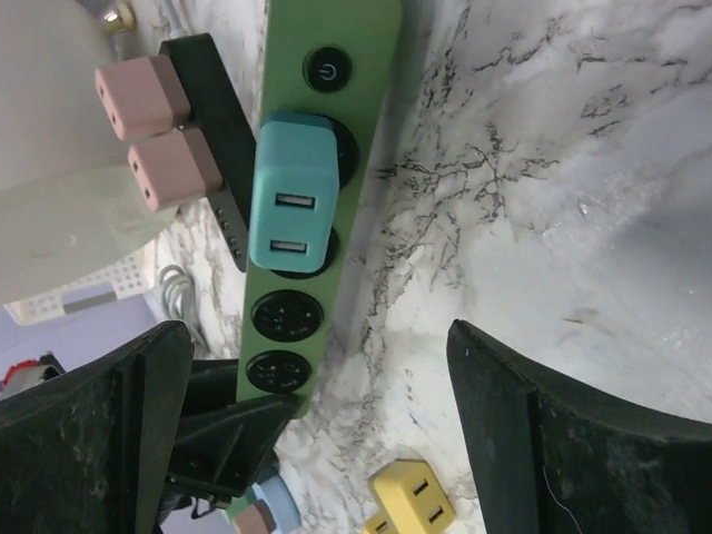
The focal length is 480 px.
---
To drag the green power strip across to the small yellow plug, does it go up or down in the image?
down
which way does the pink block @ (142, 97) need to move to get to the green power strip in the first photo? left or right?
right
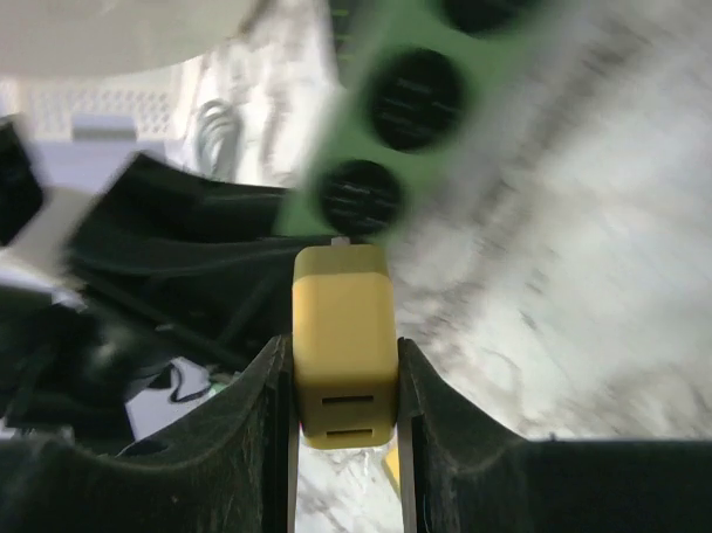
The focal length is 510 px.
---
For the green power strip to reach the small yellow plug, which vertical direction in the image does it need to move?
down
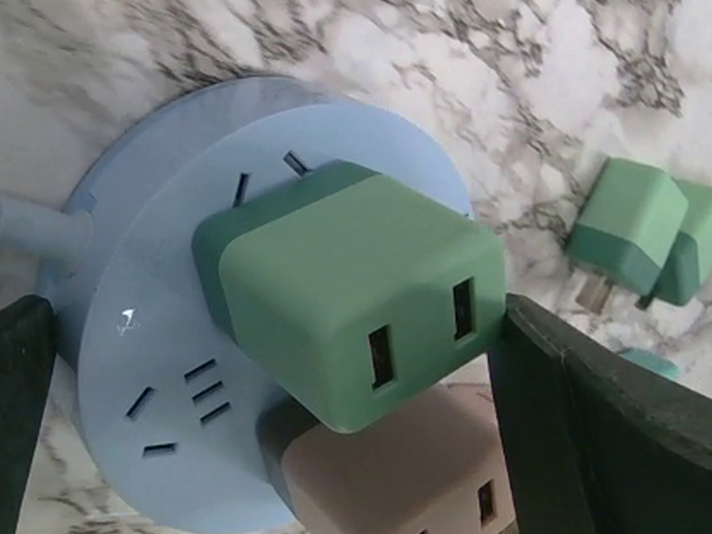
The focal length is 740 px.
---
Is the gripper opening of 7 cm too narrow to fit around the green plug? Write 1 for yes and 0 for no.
0
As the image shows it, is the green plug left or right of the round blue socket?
right
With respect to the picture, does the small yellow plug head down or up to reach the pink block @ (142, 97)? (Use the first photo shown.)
up
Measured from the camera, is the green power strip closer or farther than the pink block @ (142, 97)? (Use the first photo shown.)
closer
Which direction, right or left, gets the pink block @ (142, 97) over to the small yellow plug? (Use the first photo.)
right
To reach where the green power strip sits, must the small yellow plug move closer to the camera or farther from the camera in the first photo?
closer
